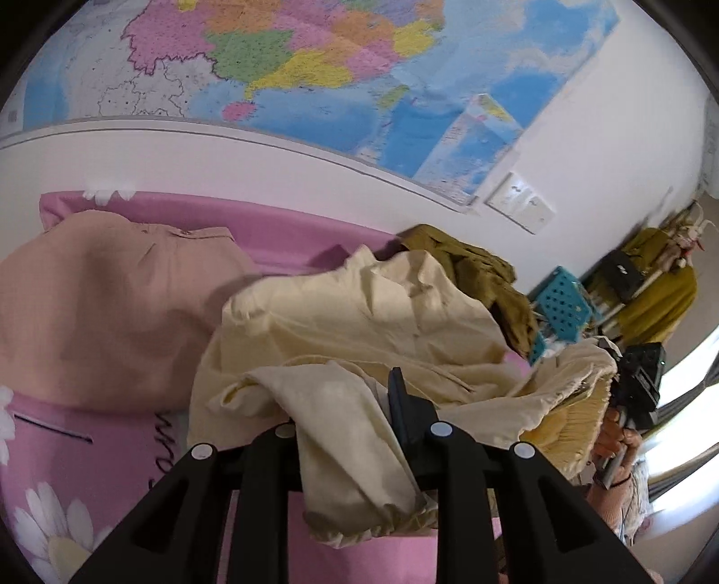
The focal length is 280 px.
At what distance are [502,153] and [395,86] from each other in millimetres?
238

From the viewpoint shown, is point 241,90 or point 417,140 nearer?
point 241,90

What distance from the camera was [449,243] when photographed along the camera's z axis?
51.7 cm

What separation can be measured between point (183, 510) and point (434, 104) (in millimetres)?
432

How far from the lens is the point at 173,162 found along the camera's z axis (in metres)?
0.25

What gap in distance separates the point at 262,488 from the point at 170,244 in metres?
0.32

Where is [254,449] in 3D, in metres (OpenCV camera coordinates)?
(-0.031, 0.043, 0.069)

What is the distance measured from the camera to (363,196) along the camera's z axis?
418 mm

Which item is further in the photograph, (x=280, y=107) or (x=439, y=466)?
(x=280, y=107)

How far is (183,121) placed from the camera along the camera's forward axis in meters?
0.22

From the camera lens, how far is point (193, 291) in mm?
245

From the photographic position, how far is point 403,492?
0.209 ft

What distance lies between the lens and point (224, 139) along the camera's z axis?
0.865ft

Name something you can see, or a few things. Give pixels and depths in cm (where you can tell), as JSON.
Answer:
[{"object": "pink bed", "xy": [81, 454]}, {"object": "blue basket", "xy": [562, 306], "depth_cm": 80.3}, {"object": "folded peach garment", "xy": [104, 306]}, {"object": "large cream garment", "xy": [360, 324]}]

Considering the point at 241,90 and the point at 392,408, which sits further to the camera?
the point at 241,90

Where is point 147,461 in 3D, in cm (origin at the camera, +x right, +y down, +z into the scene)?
(-19.5, 14.5, 16.6)

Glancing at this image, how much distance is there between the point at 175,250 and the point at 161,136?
0.15 m

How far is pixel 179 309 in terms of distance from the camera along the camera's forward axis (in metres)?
0.23
